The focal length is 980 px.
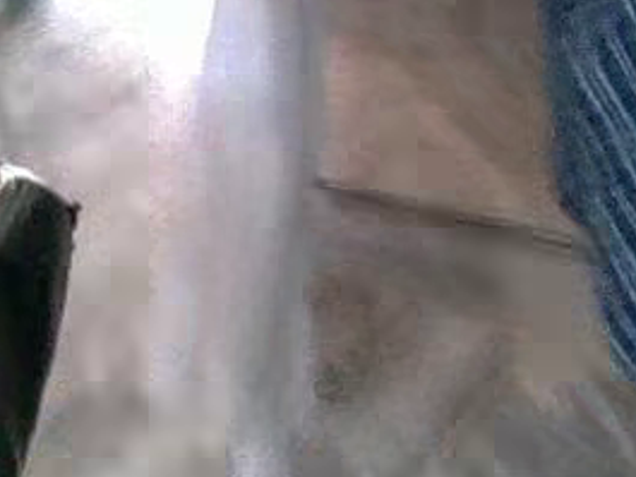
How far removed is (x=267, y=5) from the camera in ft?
1.607

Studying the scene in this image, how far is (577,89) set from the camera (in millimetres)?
555

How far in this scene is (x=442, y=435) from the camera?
1031mm

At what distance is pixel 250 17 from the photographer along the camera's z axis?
1.613 ft

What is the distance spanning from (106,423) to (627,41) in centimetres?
68.3

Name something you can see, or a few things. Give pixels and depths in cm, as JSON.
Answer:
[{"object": "white garment", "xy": [270, 70], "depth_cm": 50.3}]

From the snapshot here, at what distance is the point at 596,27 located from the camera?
1.758ft

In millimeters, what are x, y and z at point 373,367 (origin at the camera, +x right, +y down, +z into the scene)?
(61, 141, 1090)

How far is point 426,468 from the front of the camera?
3.284 feet

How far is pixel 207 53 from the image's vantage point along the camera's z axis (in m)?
0.507

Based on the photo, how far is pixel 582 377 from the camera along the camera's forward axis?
1106 mm

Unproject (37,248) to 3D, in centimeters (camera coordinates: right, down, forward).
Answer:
(-2.5, 0.1, 8.7)
